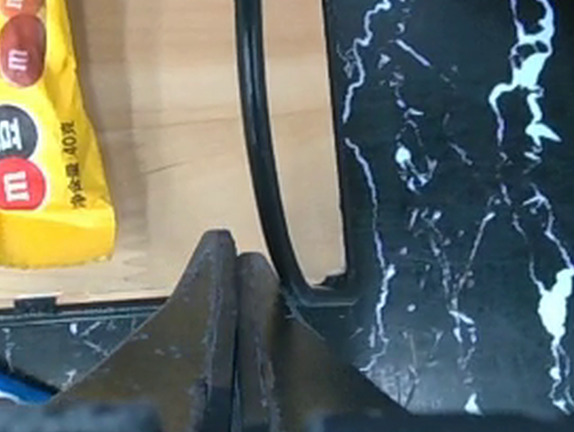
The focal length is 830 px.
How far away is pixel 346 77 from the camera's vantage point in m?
0.353

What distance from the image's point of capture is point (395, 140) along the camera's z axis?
349 mm

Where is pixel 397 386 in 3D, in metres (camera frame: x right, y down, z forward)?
(0.011, 0.017, 0.087)

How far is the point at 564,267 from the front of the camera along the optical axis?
0.341m

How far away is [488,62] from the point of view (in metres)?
0.350

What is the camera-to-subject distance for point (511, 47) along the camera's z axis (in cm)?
35.0

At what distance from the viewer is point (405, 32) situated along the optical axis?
35.3 cm

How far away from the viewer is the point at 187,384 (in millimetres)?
86

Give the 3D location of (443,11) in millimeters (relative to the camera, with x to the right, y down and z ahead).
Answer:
(67, -87, 353)

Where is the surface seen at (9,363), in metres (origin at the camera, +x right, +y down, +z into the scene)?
(-0.118, 0.062, 0.349)

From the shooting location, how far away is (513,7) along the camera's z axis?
35.2cm

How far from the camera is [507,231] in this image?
344 millimetres
